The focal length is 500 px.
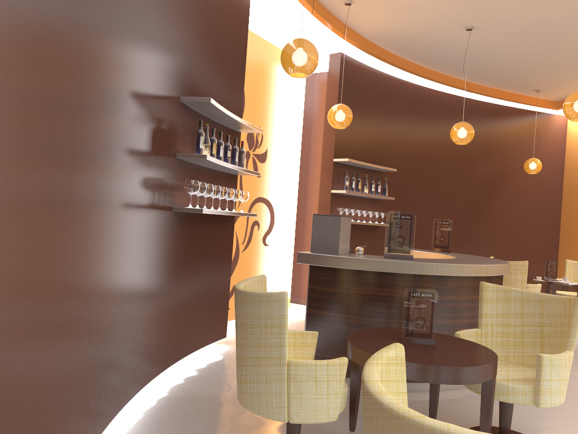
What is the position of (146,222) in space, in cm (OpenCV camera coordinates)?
(-97, 4, 341)

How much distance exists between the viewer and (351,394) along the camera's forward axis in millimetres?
3225

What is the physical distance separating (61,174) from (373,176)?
20.2ft

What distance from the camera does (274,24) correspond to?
21.3ft

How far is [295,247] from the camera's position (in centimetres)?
827

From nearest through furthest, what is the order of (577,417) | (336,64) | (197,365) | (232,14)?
1. (577,417)
2. (197,365)
3. (232,14)
4. (336,64)

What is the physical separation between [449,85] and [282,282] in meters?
4.42

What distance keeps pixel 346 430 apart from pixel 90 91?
260 cm

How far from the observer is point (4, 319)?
1.40m

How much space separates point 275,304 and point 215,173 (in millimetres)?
2527

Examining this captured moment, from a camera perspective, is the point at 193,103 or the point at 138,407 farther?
the point at 193,103

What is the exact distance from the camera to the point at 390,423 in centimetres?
110

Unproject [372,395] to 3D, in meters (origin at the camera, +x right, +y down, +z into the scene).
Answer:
(0.20, 0.42, 1.19)

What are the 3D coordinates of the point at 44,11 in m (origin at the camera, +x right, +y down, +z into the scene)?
(-0.76, -0.64, 1.56)

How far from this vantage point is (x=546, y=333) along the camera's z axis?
3.46m

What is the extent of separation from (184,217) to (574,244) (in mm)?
8325

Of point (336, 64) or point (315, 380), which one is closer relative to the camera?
point (315, 380)

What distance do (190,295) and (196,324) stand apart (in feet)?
1.09

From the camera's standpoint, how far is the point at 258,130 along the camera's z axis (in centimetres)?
504

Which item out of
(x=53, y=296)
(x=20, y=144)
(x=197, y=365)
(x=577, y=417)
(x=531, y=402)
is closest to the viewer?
(x=20, y=144)

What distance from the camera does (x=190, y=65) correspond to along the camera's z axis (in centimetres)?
410

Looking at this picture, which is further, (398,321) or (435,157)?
(435,157)

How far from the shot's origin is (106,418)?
2891mm
